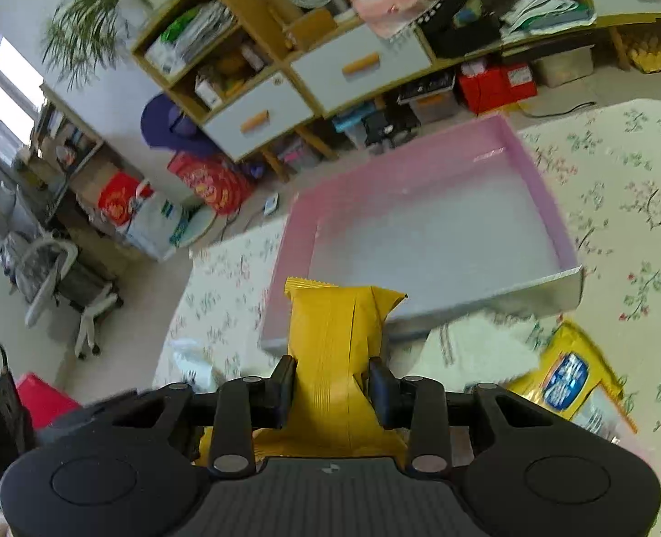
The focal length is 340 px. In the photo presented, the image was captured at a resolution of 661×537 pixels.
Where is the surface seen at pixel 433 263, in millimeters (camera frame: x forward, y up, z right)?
(280, 5, 87)

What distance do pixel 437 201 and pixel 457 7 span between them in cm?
70.5

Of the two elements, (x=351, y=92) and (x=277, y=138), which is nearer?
(x=351, y=92)

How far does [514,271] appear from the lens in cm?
22.9

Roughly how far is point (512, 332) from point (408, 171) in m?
0.205

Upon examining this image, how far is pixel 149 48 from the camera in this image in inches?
32.35

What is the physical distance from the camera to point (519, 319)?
0.197 meters

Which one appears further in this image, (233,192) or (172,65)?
(233,192)

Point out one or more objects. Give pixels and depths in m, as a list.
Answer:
- pink tray (437, 219): 0.303 m
- yellow packet (336, 353): 0.128 m

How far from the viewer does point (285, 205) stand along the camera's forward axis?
3.839ft

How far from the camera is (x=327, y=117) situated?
983 mm

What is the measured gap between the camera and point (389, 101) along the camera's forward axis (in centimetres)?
94.6

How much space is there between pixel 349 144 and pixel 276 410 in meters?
1.166

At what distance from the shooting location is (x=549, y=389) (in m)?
0.148

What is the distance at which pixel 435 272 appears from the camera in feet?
0.893

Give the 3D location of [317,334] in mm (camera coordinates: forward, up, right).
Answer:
(136, -27, -5)

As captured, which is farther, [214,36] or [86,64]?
[86,64]

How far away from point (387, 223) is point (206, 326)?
10.75 inches
